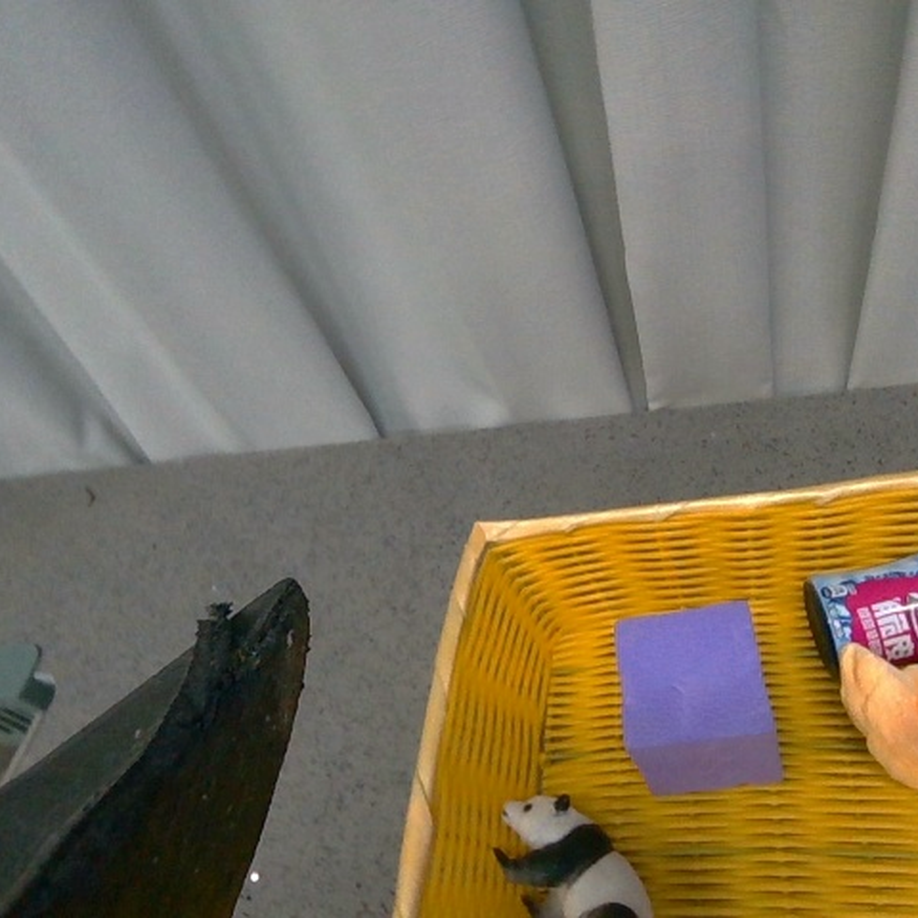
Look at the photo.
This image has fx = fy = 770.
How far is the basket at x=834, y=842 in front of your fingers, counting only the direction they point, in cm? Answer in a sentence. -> The basket at x=834, y=842 lies ahead of the gripper tips, along the gripper axis, by 11.2 centimeters.
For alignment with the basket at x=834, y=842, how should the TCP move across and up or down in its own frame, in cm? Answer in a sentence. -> The sideways and vertical offset from the gripper's axis to the basket at x=834, y=842 is 10.7 centimeters to the right and 21.8 centimeters down.
